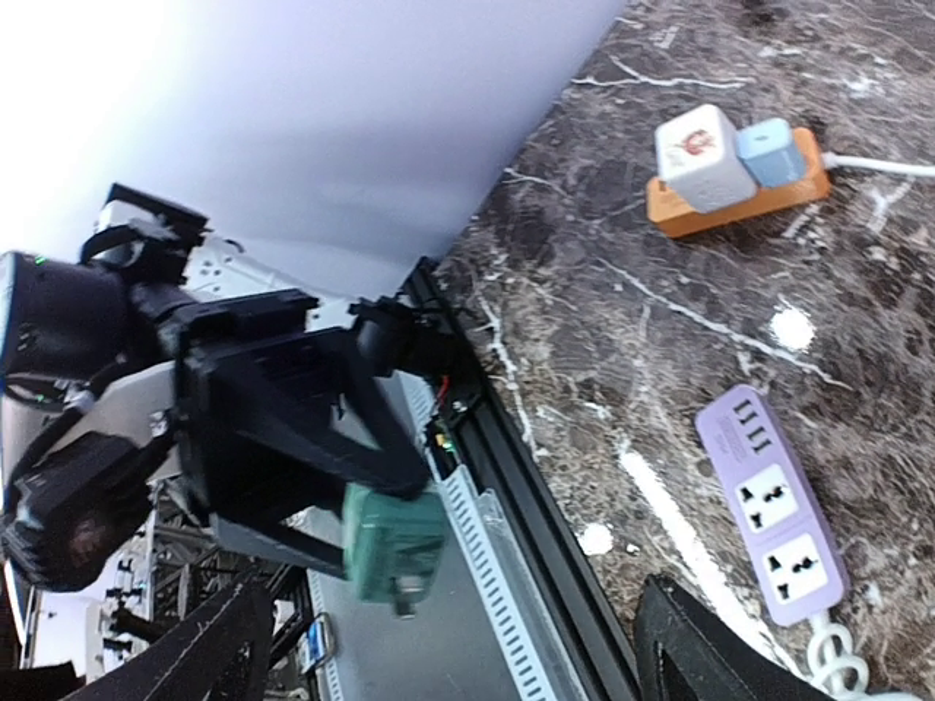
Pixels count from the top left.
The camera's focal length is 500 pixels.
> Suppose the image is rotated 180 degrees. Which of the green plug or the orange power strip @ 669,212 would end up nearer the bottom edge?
the orange power strip
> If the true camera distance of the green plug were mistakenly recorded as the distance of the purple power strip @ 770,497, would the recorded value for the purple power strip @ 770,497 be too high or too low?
too low
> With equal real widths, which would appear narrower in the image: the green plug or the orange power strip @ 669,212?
the orange power strip
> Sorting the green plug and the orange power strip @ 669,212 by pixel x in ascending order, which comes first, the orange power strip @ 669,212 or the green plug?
the green plug
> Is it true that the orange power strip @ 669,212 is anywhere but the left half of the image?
yes
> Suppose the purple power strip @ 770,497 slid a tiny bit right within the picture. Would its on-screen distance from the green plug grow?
yes
